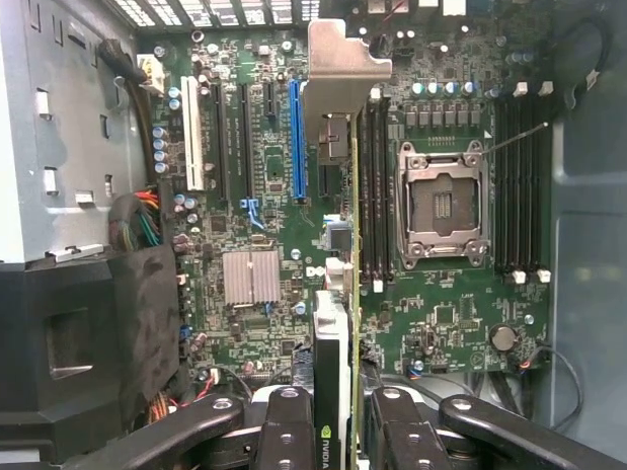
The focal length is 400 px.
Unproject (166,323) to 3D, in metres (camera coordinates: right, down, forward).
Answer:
(-0.103, 0.062, 0.279)

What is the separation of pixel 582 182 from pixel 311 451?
0.997 feet

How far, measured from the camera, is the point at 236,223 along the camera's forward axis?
0.324 m

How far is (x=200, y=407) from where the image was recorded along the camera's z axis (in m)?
0.097

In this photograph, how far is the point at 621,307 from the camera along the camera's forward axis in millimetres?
257

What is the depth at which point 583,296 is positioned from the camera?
293mm

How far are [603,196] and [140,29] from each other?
0.357m

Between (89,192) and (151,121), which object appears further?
(151,121)

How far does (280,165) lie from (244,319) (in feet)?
0.425

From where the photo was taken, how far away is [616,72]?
0.850 ft

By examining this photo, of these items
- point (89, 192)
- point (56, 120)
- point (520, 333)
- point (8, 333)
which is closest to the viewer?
point (8, 333)

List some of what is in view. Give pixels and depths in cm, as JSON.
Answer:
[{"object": "CPU socket", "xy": [442, 206], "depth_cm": 32.3}]

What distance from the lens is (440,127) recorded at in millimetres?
320

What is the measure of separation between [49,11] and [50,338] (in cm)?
16.7

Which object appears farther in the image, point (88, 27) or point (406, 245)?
point (406, 245)

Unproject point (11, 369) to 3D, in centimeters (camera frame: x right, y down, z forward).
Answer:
(-13.9, 6.2, 18.1)

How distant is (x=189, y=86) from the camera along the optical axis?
30.4 cm

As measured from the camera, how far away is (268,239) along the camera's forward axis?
324 millimetres
